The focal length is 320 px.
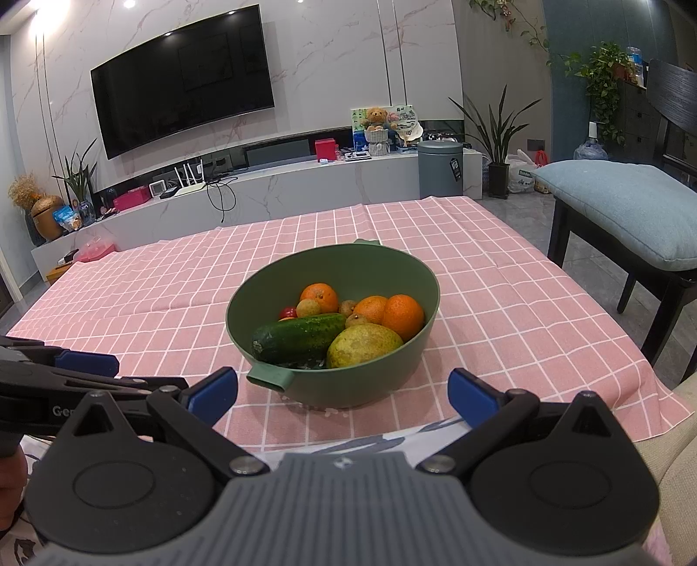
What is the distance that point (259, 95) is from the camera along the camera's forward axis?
1.623 meters

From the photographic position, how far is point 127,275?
61.4 cm

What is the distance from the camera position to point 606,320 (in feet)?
1.061

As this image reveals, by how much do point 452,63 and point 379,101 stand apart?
567 millimetres

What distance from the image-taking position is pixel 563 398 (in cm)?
25.0

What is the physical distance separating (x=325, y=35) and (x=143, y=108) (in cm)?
121.1

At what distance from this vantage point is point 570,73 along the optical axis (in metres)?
1.539

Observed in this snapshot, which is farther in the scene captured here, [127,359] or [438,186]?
[438,186]

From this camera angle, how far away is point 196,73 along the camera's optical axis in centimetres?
148.5

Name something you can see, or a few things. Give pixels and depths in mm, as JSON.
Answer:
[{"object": "dark green cucumber", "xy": [301, 335], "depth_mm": 282}, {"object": "green bowl", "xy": [379, 261], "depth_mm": 371}, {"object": "yellow-green pear-like fruit", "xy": [361, 345], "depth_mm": 269}, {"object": "TV console", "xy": [261, 191], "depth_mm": 1780}]

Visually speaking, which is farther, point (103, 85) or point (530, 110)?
point (530, 110)

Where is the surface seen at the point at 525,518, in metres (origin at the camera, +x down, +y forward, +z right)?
(0.035, 0.035, 0.028)

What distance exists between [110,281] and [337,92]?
1710mm

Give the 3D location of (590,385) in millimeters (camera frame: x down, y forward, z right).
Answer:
(94, 251, 247)

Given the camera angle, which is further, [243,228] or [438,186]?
[438,186]

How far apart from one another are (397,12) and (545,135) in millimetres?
1355

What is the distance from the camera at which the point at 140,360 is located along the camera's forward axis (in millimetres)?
368

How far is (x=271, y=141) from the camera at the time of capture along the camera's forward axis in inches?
74.68
